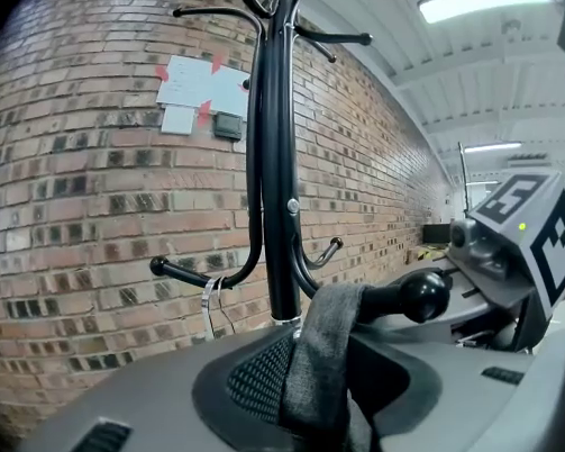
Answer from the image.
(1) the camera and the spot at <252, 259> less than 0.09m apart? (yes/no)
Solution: No.
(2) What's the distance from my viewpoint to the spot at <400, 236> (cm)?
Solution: About 121.9cm.
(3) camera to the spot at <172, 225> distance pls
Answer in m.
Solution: About 0.442m.
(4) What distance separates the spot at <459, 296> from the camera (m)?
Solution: About 0.069m.
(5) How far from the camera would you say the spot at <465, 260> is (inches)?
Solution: About 3.5in.
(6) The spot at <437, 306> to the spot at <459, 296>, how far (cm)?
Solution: About 6.0cm.
